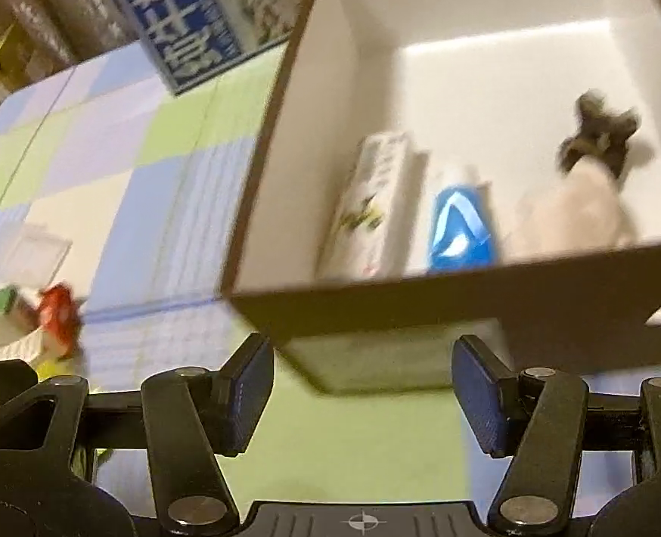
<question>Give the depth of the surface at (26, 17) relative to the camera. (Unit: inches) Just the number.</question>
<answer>61.3</answer>
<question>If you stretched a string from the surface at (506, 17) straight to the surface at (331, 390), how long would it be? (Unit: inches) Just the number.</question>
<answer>14.2</answer>
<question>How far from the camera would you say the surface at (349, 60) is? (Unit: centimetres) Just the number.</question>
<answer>47.9</answer>
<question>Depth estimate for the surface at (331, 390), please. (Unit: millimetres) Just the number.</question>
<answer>329</answer>
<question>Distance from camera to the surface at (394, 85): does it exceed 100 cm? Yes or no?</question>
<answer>no</answer>
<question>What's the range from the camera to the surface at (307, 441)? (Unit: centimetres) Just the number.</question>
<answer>32.2</answer>
